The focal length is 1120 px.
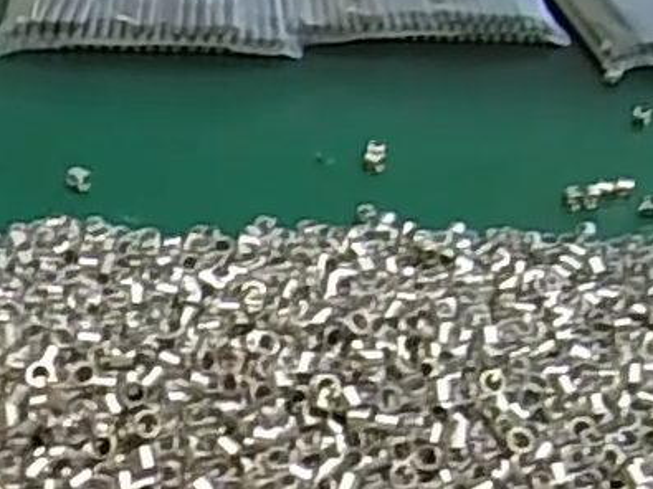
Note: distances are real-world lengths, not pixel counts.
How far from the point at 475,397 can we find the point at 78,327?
16.5cm

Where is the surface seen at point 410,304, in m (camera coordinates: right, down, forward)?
(0.036, 0.025, 0.471)

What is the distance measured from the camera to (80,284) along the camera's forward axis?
1.645 feet

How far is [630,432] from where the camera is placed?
1.429 feet

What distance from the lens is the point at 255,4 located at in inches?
29.52

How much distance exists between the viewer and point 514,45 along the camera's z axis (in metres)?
0.756

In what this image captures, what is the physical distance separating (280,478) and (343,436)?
3.3cm

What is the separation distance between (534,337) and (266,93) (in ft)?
0.922

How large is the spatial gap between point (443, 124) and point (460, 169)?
0.056 meters

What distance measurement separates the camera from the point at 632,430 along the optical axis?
437 millimetres

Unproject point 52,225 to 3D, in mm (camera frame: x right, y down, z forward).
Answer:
(-130, -9, 544)

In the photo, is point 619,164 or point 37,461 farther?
point 619,164

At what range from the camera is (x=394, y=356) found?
1.465 ft

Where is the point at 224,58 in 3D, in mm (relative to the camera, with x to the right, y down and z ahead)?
(-66, -120, 726)

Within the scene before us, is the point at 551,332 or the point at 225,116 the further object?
the point at 225,116

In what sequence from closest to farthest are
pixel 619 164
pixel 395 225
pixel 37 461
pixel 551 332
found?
pixel 37 461
pixel 551 332
pixel 395 225
pixel 619 164

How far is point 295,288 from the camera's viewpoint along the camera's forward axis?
0.476 m

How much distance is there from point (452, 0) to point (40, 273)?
0.378 meters

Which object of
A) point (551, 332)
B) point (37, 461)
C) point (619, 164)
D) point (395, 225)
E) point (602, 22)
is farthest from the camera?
point (602, 22)

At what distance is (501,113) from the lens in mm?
691

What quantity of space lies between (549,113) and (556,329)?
239 mm

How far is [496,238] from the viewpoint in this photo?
0.558 m
